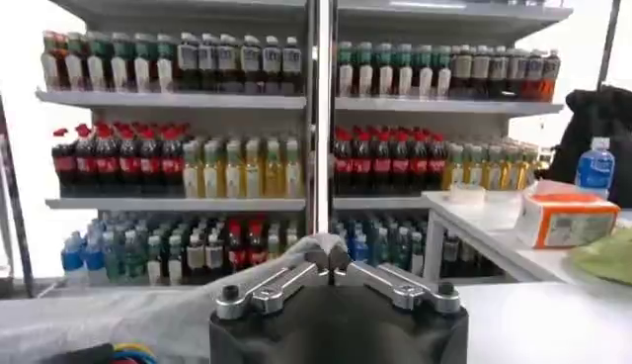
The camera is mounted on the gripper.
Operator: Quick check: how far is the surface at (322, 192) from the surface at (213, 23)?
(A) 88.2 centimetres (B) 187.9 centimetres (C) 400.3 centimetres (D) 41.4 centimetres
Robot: A
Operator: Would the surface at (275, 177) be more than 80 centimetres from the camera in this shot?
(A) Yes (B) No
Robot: A
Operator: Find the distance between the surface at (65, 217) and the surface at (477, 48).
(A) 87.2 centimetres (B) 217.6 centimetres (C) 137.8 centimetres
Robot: B
